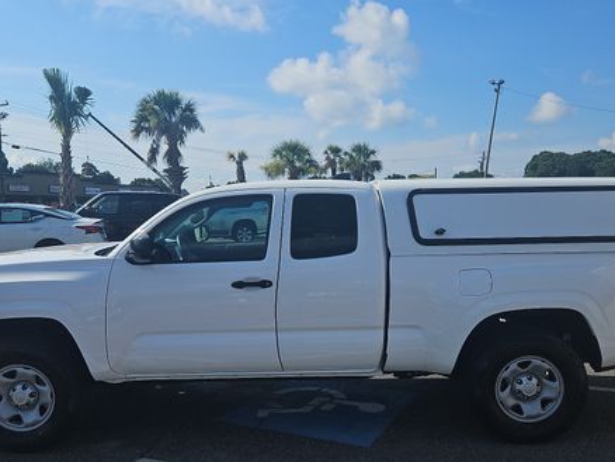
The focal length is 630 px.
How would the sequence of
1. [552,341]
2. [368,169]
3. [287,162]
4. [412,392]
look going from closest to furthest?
[552,341], [412,392], [287,162], [368,169]

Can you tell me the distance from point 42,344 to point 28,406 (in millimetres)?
456

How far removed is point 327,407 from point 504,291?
1.82 m

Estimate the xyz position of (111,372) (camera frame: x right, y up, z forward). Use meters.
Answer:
(-1.37, -0.99, 4.37)

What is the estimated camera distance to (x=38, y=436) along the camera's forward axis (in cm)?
434

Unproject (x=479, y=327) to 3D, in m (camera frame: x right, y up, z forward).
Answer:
(1.22, -0.69, 4.43)

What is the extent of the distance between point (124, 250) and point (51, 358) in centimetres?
89

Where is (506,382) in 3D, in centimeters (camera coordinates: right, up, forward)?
(139, -106, 434)

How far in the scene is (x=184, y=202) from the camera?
15.0 feet

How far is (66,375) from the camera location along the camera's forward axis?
433 centimetres

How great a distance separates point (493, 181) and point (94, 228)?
11200mm

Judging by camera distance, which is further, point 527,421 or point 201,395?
point 201,395

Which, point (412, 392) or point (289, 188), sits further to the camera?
point (412, 392)

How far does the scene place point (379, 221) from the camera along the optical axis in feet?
14.6

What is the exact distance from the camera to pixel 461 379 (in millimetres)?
4442

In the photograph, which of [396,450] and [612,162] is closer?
[396,450]

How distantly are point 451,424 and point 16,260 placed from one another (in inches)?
136

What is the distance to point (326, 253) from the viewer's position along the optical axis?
440cm

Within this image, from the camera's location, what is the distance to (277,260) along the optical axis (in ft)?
14.3

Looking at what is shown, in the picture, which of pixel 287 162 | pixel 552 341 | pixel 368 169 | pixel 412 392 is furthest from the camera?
pixel 368 169

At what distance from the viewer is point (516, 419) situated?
4.31m

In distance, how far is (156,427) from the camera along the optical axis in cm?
485

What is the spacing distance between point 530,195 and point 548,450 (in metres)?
1.78
